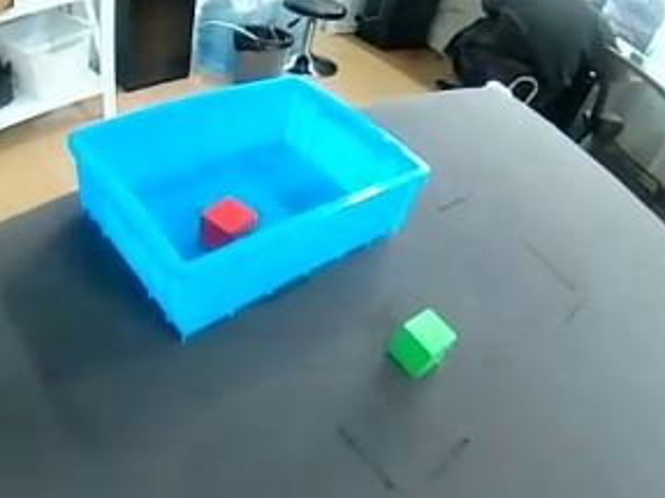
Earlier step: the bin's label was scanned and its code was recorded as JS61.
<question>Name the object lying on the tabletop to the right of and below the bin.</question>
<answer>It is a small green cube.</answer>
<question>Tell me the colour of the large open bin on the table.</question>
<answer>The large open bin is bright blue.</answer>
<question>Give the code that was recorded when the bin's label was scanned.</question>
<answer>JS61</answer>
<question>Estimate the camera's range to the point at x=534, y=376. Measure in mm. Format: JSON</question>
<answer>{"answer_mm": 354}</answer>
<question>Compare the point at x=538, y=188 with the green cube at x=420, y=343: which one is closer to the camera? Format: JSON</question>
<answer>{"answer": "green cube at x=420, y=343"}</answer>
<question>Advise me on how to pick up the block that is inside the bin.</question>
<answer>Reach in from above with the jaws open, clear the bin's walls, and grip the block gently on two opposite sides.</answer>
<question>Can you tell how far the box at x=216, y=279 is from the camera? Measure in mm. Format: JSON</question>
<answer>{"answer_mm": 278}</answer>
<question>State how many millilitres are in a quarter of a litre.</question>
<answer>There are 250 millilitres in a quarter of a litre.</answer>
